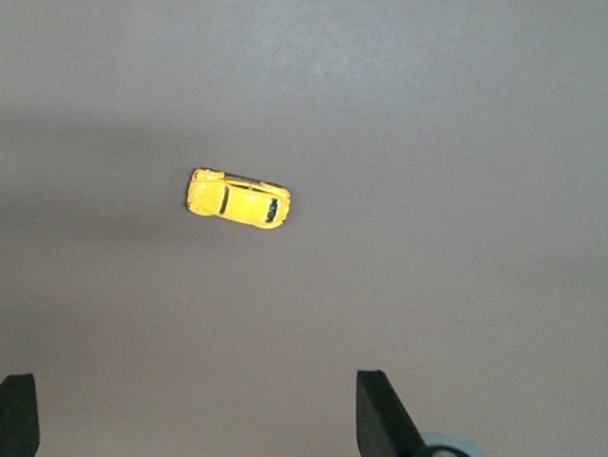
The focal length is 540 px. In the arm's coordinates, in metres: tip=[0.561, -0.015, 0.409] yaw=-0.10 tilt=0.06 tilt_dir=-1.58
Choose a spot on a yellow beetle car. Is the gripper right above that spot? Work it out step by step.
Yellow beetle car: at (217, 192)
Going straight down, the gripper lands at: (218, 166)
Offset right in the picture ≈ 0.000 m
Offset up in the picture ≈ -0.024 m
Picture right, in the arm's axes = (cos(yaw), sin(yaw)) = (cos(-0.10), sin(-0.10)) = (0.995, -0.100)
Picture up, in the arm's axes = (-sin(yaw), cos(yaw)) = (0.100, 0.995)
Move = offset right * picture right + offset up * picture up = 0.000 * (0.995, -0.100) + (-0.024) * (0.100, 0.995) = (-0.002, -0.024) m
New position = tip + move = (0.561, -0.015) + (-0.002, -0.024) = (0.559, -0.039) m
Length of the move = sqrt((-0.002)^2 + (-0.024)^2) = 0.024 m
Lined up (within 0.02 m)? 0.024 >= 0.02, so no
